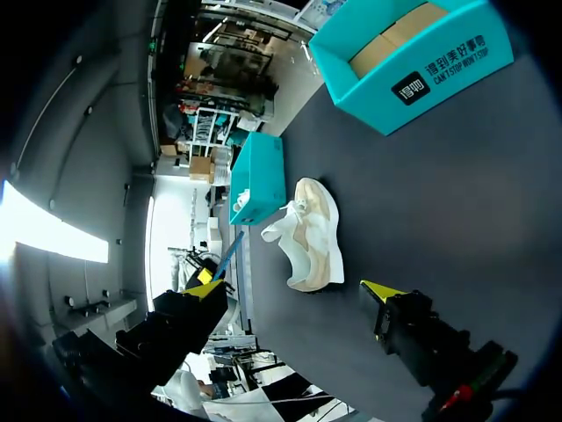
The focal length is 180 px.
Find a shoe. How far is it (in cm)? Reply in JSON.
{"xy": [307, 232], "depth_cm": 38.9}
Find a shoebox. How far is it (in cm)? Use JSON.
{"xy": [365, 66], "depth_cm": 32.5}
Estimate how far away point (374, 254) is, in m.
0.330
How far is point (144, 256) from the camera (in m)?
3.606
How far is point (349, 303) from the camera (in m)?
0.368
